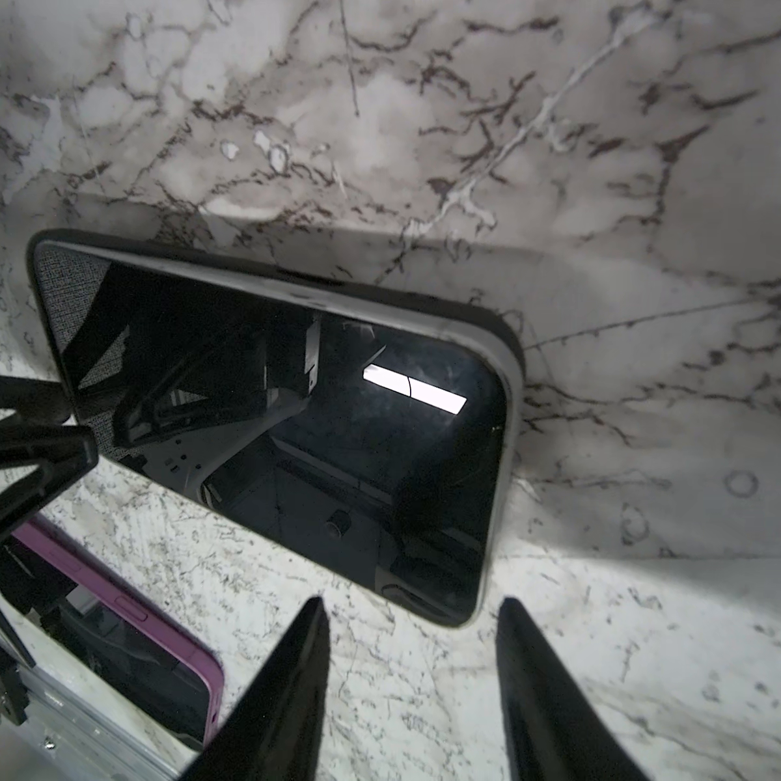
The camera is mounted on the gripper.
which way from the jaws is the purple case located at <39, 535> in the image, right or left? Left
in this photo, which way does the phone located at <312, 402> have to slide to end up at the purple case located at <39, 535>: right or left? Left
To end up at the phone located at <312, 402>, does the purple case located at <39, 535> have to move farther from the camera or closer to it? Closer
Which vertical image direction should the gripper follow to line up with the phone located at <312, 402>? Up
